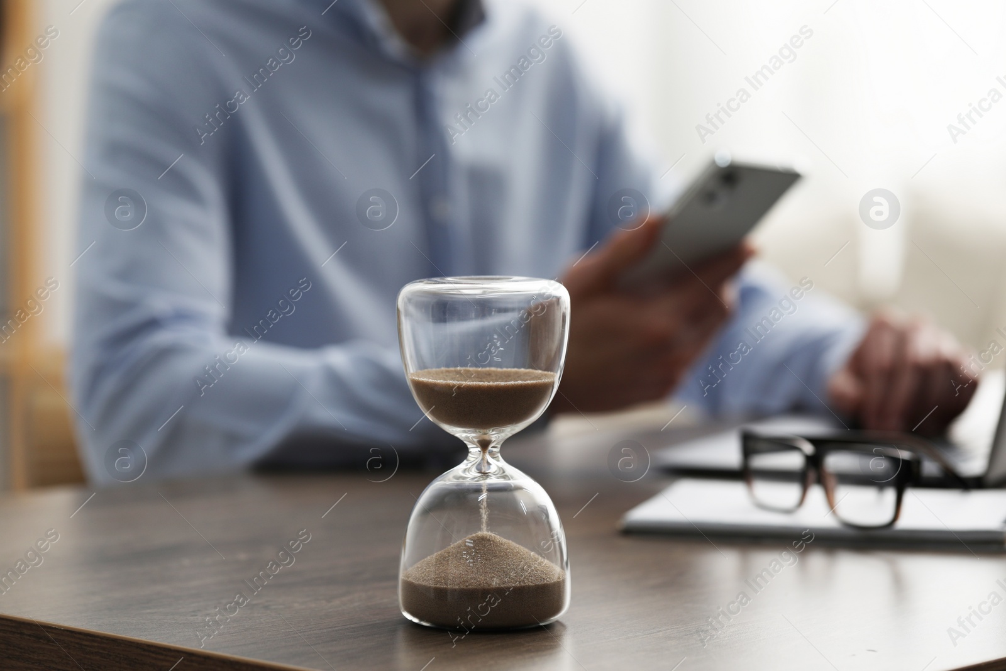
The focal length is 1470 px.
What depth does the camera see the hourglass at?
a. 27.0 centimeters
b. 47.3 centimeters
b.
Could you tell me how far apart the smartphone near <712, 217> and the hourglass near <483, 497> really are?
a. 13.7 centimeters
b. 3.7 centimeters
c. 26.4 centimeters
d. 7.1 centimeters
c.
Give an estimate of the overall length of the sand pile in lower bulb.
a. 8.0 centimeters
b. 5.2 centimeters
b.
